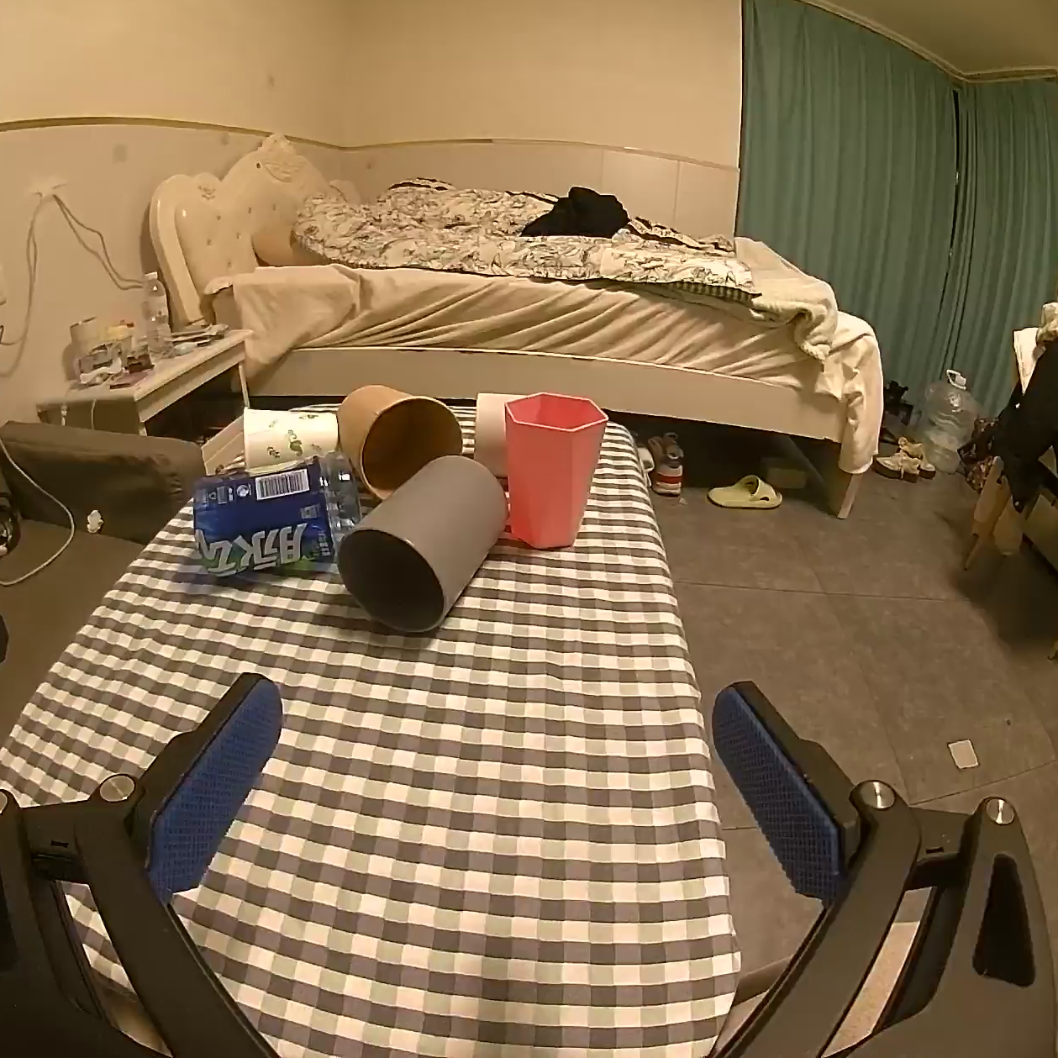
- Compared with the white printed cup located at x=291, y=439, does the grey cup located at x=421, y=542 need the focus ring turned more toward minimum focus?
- Yes
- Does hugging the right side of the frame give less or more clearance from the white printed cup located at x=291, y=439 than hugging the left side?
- More
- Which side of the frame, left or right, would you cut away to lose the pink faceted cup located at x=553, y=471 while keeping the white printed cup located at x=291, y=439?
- Right
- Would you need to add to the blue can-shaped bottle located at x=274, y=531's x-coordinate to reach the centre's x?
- Yes
